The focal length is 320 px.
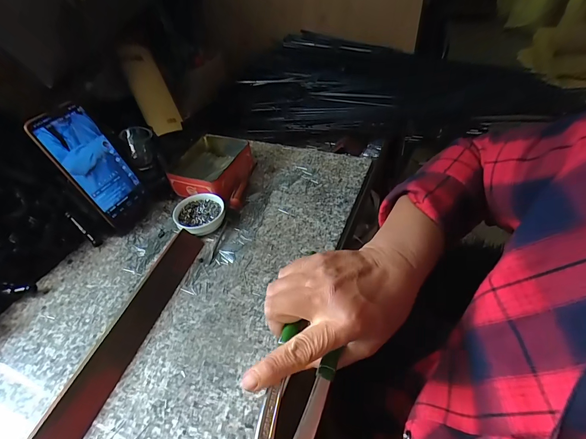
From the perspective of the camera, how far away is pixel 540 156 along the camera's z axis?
0.275 metres

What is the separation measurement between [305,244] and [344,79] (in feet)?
1.347

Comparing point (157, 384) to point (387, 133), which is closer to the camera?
point (157, 384)

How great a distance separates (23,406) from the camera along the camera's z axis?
0.309 meters

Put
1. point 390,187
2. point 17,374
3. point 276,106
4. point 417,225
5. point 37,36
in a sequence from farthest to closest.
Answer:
1. point 390,187
2. point 276,106
3. point 37,36
4. point 17,374
5. point 417,225

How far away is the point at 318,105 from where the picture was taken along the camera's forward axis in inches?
26.32

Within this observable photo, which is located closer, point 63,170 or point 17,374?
point 17,374

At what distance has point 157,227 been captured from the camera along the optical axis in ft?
1.567

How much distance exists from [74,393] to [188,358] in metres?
0.103

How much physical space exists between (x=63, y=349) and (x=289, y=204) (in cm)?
33.3

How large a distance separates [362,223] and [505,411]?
724 millimetres

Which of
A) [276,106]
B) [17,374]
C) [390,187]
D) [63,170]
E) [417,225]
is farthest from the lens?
[390,187]

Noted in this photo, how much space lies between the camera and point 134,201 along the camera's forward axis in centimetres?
47.6

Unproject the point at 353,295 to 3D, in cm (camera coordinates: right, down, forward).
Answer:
(4.3, 5.5, 23.3)

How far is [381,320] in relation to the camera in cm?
23.9

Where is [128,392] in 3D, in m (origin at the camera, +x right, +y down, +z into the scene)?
(-0.160, 0.169, 0.309)

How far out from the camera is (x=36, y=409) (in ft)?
1.001

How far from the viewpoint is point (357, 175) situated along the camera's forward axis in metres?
0.531

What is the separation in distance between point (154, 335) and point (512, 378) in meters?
0.329

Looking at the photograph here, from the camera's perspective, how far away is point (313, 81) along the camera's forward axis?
708 mm

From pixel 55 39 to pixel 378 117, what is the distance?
558 mm

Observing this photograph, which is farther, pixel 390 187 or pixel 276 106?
pixel 390 187

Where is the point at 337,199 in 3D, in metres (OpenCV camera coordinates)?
(0.067, -0.032, 0.492)
